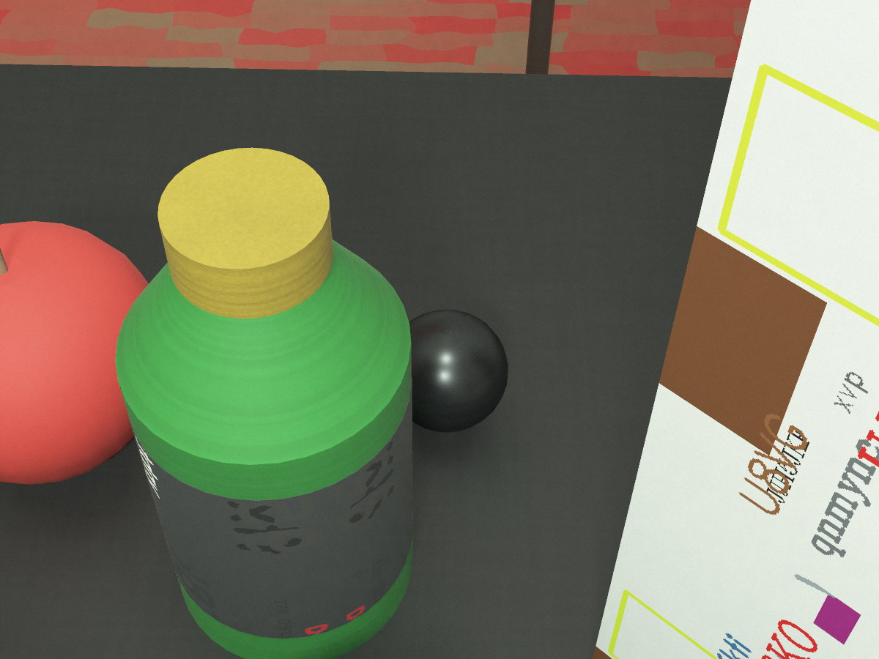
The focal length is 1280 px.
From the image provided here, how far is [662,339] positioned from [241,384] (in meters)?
0.169

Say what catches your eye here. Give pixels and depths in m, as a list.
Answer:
- ball [455, 370]: 0.323 m

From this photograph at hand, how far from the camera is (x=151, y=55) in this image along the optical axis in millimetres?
1697

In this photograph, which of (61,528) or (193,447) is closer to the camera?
(193,447)

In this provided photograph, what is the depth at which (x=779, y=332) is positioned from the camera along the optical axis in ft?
0.594

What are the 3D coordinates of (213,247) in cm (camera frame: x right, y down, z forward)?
(-3.9, -1.4, 21.9)

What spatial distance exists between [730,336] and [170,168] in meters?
0.261

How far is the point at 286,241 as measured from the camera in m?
0.220

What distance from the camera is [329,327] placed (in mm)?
235

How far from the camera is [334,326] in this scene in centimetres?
23.5

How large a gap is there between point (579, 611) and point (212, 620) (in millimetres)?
88

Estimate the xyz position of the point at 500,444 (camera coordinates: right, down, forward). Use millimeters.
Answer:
(16, 31, 344)

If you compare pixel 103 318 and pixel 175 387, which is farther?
pixel 103 318

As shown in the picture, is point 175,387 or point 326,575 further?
point 326,575

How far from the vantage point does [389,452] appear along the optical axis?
25.7 cm

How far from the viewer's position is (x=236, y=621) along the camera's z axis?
0.945 feet

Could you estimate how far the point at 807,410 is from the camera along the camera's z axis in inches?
7.35

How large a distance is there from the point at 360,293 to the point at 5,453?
0.356 feet
